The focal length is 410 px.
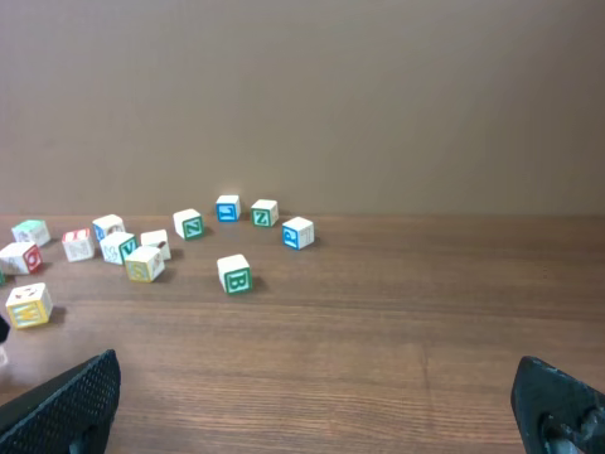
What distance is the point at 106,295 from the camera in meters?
0.46

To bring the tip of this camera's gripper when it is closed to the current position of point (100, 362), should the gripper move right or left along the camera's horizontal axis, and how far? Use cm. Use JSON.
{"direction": "left", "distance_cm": 4.7}

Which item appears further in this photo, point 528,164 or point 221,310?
point 528,164

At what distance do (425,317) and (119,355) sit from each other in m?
0.29

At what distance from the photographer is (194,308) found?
0.43m

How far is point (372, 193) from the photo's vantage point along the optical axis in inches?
24.28

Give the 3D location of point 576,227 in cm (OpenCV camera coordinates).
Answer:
(38.7, 0.1, 56.0)

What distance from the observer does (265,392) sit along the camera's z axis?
0.33 meters

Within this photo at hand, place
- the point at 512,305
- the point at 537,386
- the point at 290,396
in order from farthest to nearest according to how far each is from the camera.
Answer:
the point at 512,305
the point at 290,396
the point at 537,386

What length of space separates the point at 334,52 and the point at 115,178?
38.5 centimetres

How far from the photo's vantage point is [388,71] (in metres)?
0.54

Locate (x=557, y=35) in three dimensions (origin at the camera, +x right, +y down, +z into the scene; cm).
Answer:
(32.2, -24.1, 49.9)

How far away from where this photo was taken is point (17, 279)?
50.0 centimetres

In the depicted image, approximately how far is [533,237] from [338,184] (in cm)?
28.0

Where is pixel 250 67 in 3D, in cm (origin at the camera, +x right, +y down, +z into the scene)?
(-7.0, -21.5, 55.4)

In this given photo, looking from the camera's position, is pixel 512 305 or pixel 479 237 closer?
pixel 512 305

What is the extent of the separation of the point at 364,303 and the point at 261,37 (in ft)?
1.20

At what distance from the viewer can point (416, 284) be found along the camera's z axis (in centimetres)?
45.3

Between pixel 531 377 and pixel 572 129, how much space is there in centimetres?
58.7

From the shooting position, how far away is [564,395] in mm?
75

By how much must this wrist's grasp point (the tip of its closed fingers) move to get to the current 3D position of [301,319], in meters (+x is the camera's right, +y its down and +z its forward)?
(-0.003, 0.057, 0.312)

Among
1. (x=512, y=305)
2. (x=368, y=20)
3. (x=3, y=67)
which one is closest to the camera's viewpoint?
(x=512, y=305)

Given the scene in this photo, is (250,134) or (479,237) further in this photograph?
(250,134)

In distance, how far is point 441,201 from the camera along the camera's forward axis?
61.2 cm

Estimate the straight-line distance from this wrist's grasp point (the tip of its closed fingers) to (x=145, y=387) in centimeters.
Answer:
29.0

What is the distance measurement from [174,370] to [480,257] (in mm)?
371

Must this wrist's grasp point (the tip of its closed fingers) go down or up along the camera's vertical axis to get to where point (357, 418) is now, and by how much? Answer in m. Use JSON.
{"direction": "down", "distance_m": 0.106}
